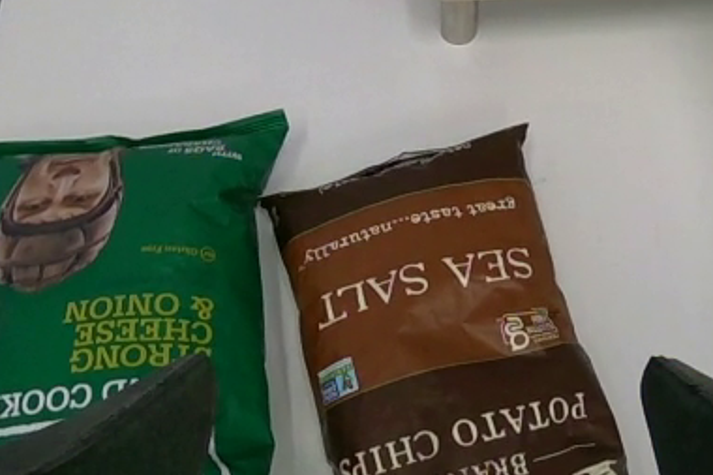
fingertip-to-dark green REAL bag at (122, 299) lateral offset - 15.8cm to the left
the dark green REAL bag along-axis offset from fingertips - 14.6cm
